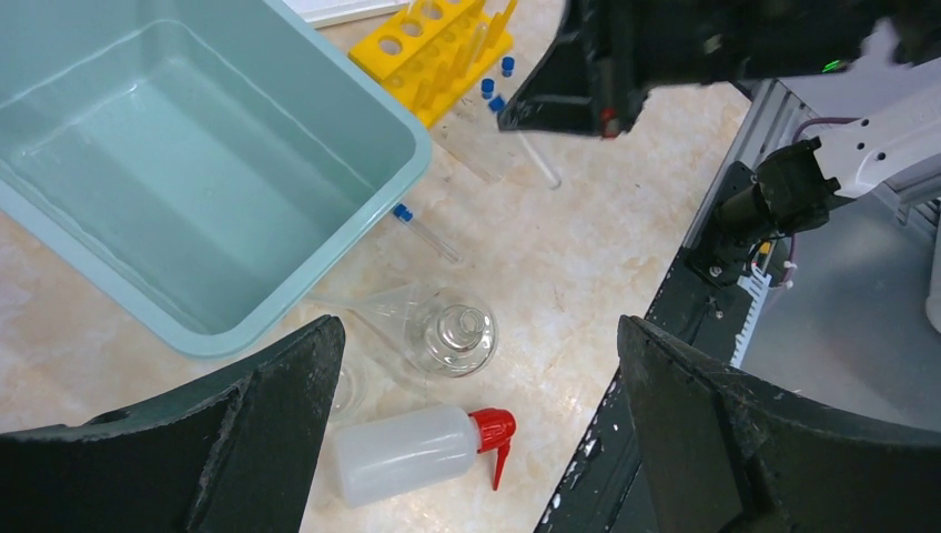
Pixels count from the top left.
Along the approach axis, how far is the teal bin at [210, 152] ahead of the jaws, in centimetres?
Approx. 27.6 cm.
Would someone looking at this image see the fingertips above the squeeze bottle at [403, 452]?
Yes.
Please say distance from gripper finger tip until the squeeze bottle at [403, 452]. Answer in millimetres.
Approx. 251 mm.
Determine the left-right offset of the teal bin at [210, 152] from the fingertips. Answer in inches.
Left 9.6 in.
